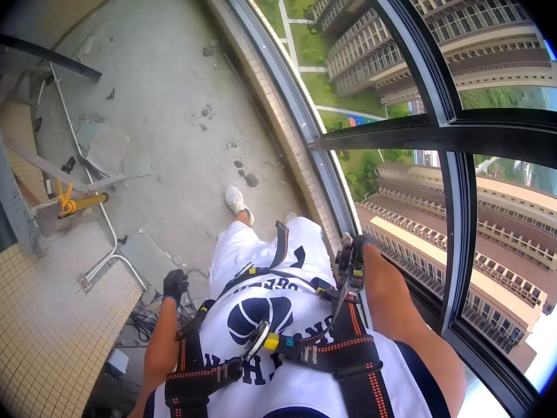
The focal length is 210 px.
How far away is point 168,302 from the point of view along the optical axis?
530 mm

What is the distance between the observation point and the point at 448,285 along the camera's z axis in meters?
0.427

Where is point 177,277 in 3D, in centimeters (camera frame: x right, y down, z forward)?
(-33.6, 23.2, 63.4)

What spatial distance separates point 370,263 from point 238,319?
403mm

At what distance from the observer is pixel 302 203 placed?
1444mm

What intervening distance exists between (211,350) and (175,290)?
1.489 ft

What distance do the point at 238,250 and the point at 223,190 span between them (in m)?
0.772

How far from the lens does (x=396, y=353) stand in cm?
17.5

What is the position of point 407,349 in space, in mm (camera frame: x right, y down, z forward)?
(156, 164, 176)

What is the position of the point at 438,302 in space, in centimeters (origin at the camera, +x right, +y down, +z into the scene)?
(62.4, 35.5, 59.0)

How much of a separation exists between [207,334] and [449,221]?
0.532m

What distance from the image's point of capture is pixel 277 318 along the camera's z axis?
11.24 inches

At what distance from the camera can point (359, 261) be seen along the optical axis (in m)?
0.701

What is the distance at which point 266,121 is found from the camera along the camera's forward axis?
126.7cm

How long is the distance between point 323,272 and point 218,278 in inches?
11.55

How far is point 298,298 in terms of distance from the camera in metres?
0.336

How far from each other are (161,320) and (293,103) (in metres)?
1.128

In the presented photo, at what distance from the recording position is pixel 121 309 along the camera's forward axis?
3.430 ft
